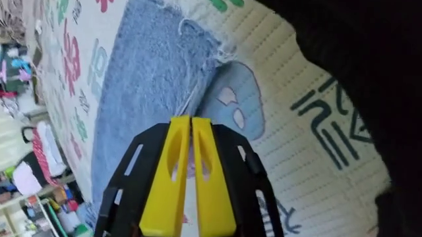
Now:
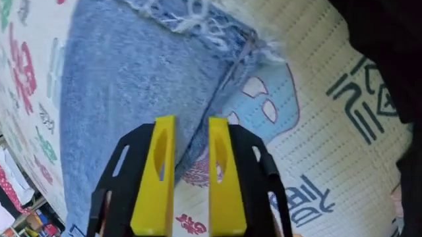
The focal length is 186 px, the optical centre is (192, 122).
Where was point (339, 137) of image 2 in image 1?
[305, 155]
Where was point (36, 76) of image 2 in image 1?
[81, 66]
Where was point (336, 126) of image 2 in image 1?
[301, 142]
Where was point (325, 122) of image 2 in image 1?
[290, 137]
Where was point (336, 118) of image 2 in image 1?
[301, 135]
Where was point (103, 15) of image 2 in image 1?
[130, 26]
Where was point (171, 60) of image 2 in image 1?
[170, 68]
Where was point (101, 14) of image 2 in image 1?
[129, 25]
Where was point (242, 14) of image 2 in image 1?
[219, 32]
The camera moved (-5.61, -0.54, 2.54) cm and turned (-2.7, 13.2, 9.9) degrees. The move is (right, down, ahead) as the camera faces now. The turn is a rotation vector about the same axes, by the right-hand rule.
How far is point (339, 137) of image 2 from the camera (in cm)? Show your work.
Same point in image 1: (305, 155)
Lens distortion: too large to triangulate
Estimated depth ~ 11.7 cm
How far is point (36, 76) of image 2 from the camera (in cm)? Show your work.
Same point in image 1: (81, 66)
Lens distortion: too large to triangulate
Estimated depth ~ 25.1 cm
